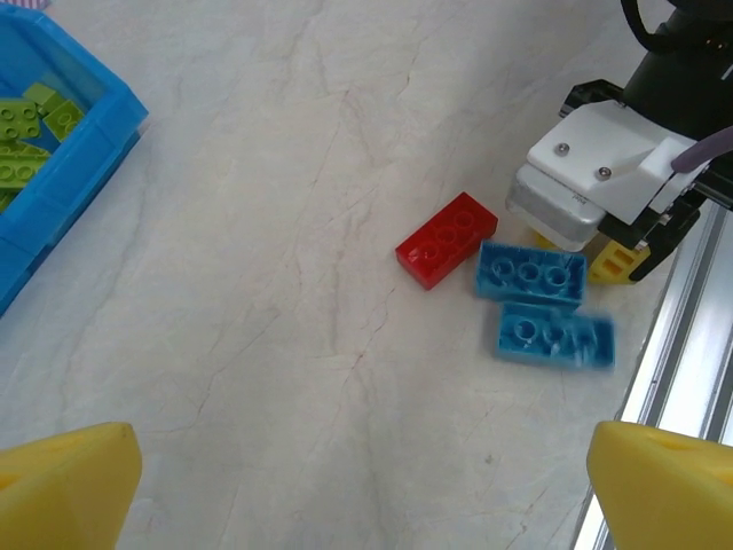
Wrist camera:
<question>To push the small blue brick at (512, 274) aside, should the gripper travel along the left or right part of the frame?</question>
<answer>right</answer>
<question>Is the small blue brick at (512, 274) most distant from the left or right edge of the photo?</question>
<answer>left</answer>
